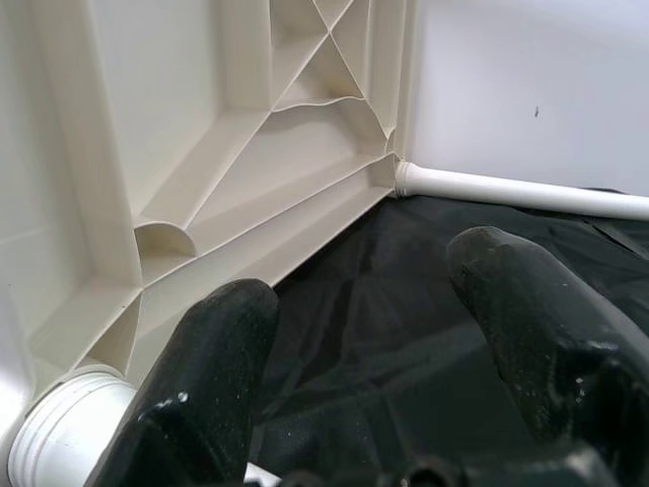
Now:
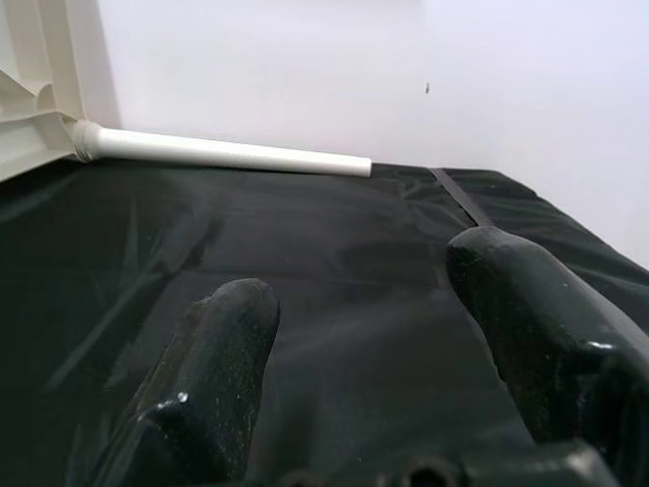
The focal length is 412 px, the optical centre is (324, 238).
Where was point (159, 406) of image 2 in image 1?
on the gripper
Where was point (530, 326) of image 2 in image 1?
on the gripper
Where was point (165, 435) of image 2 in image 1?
on the gripper
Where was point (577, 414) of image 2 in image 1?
on the gripper
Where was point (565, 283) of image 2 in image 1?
on the gripper
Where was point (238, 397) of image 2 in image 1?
on the gripper
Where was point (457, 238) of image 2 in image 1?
on the gripper
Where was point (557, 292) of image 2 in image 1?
on the gripper
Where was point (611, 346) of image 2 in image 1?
on the gripper
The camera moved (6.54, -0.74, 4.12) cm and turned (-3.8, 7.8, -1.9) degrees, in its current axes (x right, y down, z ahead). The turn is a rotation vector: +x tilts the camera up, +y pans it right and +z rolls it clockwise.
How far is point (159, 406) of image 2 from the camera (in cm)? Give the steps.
In image 1: it moves with the camera, so can't triangulate
Depth ≈ 5.8 cm
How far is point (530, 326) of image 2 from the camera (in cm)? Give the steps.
In image 1: it moves with the camera, so can't triangulate
Depth ≈ 6.6 cm
